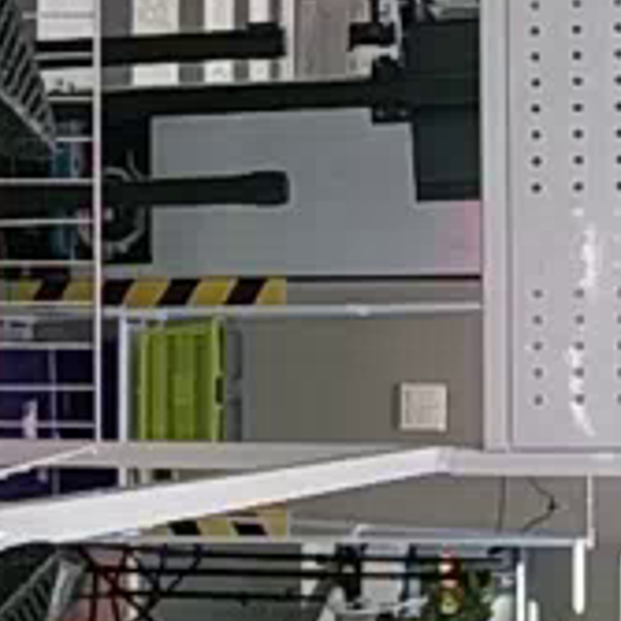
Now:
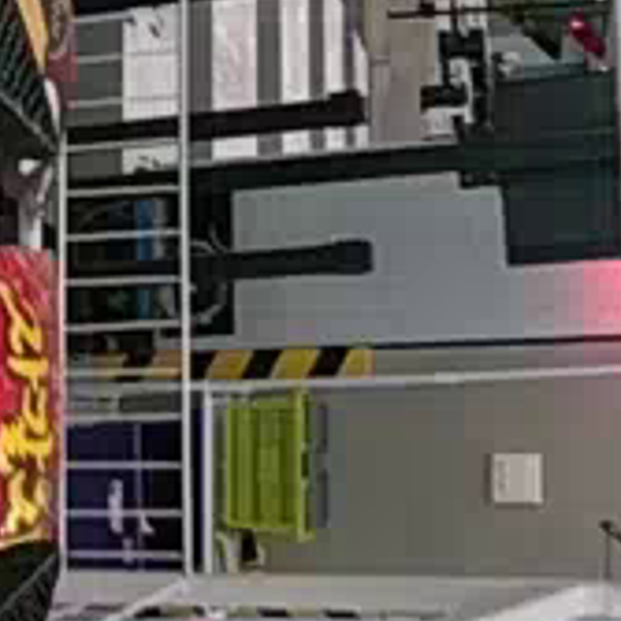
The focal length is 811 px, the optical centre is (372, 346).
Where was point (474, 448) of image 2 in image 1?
[383, 378]
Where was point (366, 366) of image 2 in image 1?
[280, 296]
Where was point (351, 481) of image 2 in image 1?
[265, 408]
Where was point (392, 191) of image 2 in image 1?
[311, 126]
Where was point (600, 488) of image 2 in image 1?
hidden
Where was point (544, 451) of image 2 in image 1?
[449, 382]
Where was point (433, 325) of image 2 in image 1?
[347, 259]
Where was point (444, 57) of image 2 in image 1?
out of view
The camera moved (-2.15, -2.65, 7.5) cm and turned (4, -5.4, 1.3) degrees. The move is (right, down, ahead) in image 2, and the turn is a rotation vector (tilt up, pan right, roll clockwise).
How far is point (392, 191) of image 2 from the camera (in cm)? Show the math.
Match in image 1: (311, 126)
Lens distortion: small
Corrected for the turn = (311, 126) rotated by (-4, 5.4, -1.3) degrees = (384, 187)
Parallax in x = 384 - 392 = -8 px, too small to triangulate
Depth: about 218.7 cm
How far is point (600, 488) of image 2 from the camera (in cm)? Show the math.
Match in image 1: hidden, so can't triangulate
Depth: about 202.3 cm
